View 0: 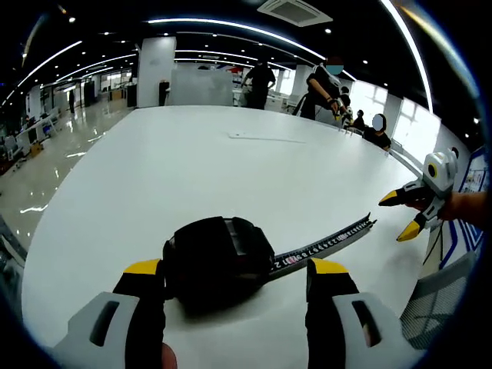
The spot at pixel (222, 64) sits 472.9 cm from the camera.
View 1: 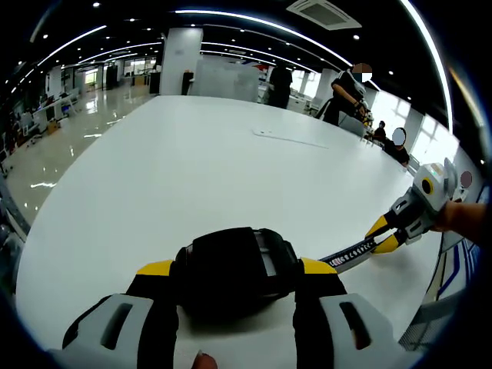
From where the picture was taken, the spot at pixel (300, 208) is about 24.7 cm away.
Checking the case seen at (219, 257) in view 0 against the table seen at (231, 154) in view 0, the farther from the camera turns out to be the table.
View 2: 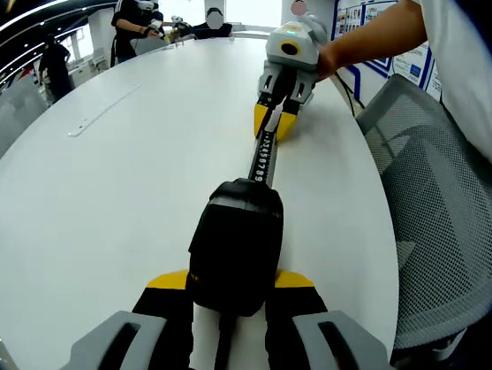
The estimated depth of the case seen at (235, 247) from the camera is 7.6 cm.
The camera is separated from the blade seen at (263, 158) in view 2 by 22.7 cm.
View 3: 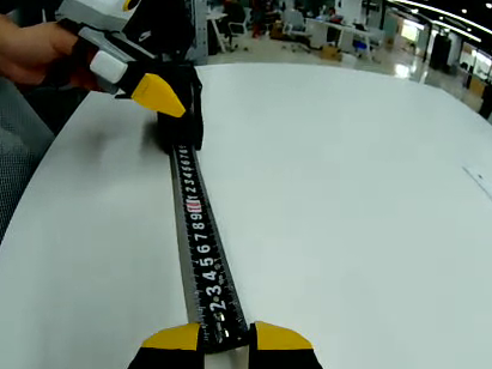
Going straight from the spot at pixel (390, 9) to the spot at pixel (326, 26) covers 183.8 cm.
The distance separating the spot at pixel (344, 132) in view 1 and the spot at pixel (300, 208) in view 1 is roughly 118.8 cm.
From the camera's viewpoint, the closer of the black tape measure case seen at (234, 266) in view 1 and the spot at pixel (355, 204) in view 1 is the black tape measure case seen at (234, 266) in view 1.
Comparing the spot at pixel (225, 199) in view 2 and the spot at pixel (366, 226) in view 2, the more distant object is the spot at pixel (366, 226) in view 2.
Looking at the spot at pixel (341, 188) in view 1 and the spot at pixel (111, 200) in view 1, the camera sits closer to the spot at pixel (111, 200) in view 1.
